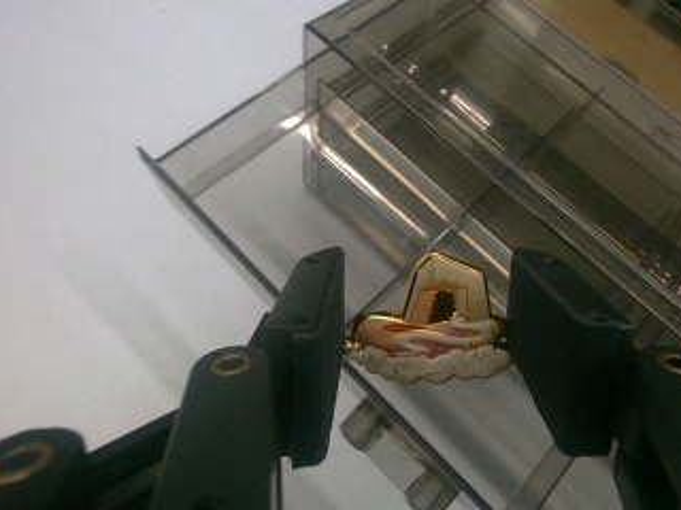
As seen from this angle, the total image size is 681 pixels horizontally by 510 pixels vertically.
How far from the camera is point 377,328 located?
9.1 centimetres

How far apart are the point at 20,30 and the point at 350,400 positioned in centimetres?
27.5

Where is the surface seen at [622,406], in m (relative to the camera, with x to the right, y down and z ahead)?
(0.044, 0.024, 0.068)

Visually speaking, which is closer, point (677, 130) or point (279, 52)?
point (677, 130)

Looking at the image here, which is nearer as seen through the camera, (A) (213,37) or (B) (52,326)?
(B) (52,326)

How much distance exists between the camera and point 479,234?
16.3 cm

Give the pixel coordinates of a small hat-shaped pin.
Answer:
[433,324]

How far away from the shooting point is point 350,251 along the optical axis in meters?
0.235

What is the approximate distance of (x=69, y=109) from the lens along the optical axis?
257 mm

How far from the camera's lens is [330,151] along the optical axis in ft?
0.666

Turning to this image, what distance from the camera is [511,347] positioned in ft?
0.302

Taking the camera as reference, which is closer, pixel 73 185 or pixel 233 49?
pixel 73 185

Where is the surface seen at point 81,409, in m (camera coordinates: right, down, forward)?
(-0.106, 0.064, 0.199)

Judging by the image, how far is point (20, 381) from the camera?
201 mm

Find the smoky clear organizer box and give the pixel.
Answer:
(611, 179)

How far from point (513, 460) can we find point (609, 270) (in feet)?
0.372

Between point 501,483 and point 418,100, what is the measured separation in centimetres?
16.4

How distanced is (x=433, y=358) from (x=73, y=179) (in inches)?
8.68

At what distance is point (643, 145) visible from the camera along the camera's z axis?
22.8 centimetres
